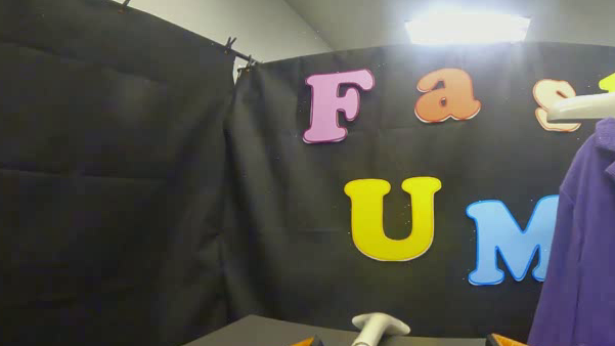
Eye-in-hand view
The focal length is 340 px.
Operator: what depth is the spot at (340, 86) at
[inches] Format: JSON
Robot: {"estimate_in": 47.2}
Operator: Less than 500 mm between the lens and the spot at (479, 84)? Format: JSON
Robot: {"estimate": false}
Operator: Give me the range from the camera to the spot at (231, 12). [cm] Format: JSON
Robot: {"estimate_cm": 171.6}
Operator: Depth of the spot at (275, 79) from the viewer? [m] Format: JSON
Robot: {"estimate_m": 1.304}
